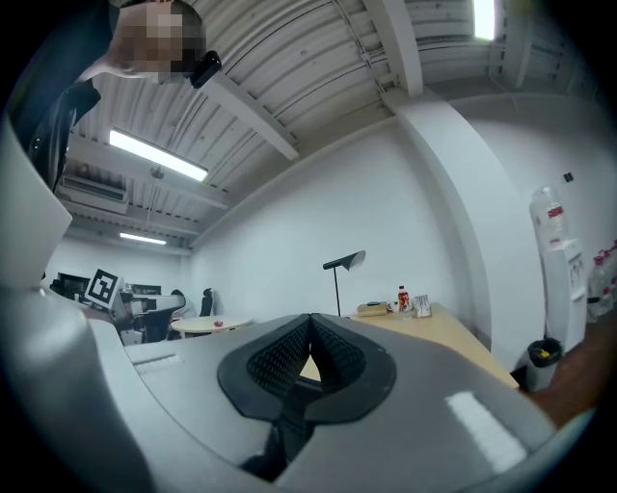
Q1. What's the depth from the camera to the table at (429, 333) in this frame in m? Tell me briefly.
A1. About 0.51 m from the camera.

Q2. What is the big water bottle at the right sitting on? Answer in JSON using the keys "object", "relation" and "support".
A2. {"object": "big water bottle", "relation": "on", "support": "white water dispenser"}

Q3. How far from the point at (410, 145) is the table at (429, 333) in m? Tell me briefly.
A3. Roughly 1.68 m in a straight line.

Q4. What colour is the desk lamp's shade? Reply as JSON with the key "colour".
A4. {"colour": "black"}

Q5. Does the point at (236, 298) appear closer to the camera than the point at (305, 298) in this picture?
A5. no

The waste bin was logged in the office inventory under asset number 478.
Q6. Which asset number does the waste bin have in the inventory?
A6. The waste bin has asset number 478.

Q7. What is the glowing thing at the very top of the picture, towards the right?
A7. It is a ceiling light.

